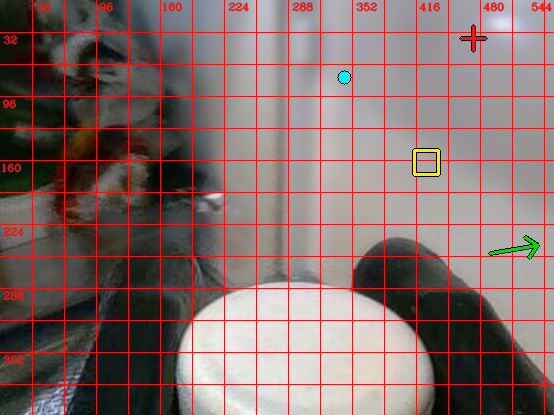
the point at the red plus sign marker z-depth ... 326 millimeters
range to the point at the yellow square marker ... 381 millimeters
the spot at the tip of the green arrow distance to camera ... 320 millimeters
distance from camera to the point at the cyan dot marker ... 437 millimeters
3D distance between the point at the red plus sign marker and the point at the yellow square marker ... 83 millimeters
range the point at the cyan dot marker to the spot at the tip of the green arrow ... 185 millimeters
